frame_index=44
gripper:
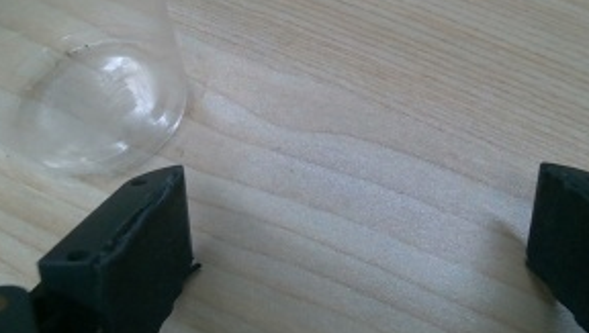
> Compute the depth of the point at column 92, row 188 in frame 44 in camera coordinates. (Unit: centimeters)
approximately 11.5 centimeters
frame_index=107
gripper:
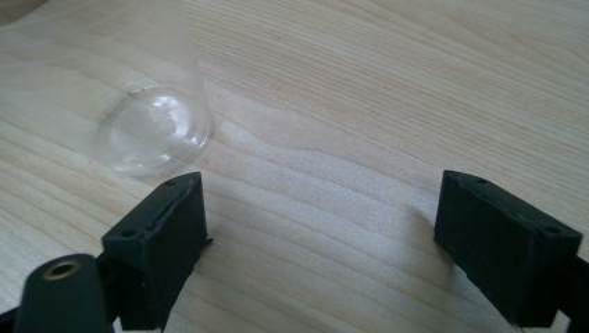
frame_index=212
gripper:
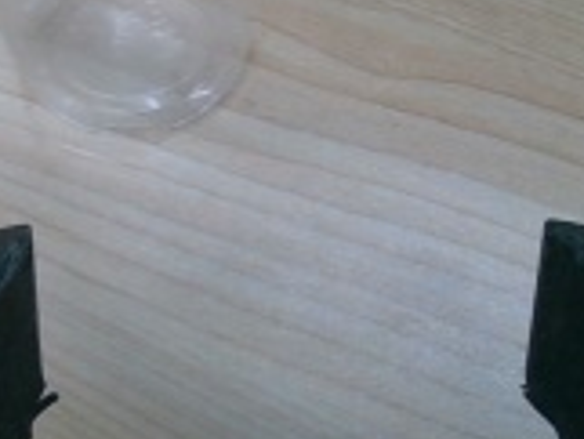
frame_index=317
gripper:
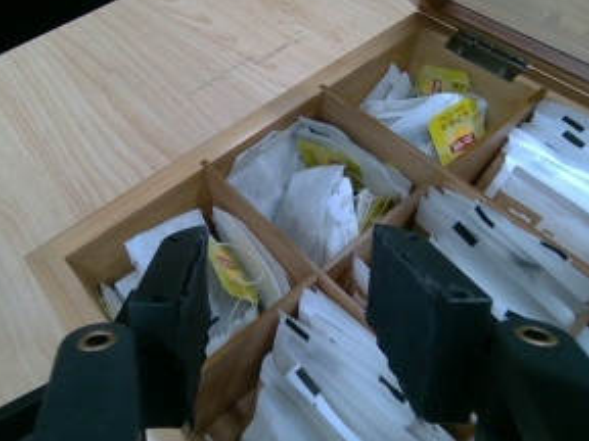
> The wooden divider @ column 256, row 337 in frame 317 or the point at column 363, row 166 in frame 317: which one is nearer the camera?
the wooden divider @ column 256, row 337 in frame 317
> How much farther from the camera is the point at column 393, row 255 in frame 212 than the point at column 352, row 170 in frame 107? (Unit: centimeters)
3.2 centimeters
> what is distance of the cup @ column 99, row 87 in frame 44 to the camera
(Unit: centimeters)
approximately 12.9 centimeters
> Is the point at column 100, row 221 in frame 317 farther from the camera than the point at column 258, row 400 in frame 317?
yes
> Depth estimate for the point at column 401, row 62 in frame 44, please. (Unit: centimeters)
approximately 12.9 centimeters
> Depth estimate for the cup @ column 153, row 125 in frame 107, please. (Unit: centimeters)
approximately 12.4 centimeters
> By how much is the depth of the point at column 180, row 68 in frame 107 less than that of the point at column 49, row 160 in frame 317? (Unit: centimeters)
14.3 centimeters
